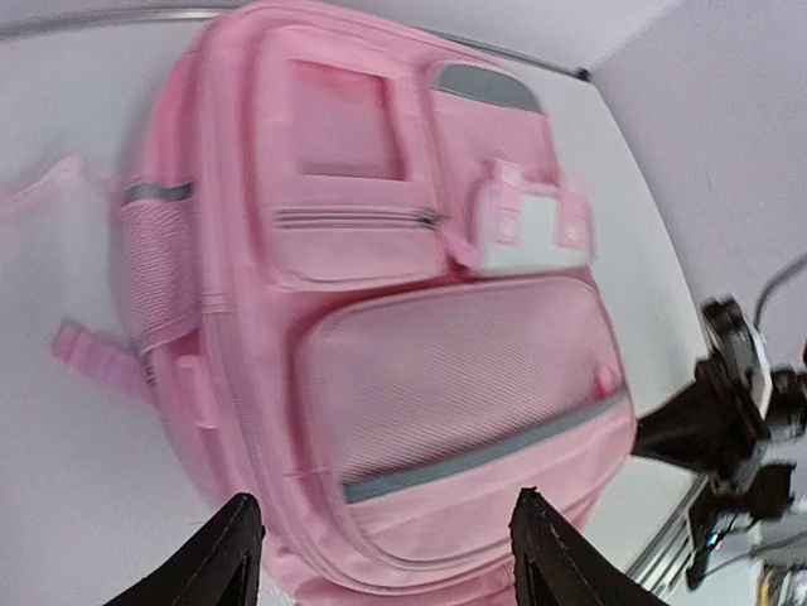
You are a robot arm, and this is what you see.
[request] how far is the bag near <416, 328> away from the gripper tips
[reply] Close to 133 mm.
[request] Give me the fingertip distance to the pink strap near <91, 356>.
[reply] 235 mm away.
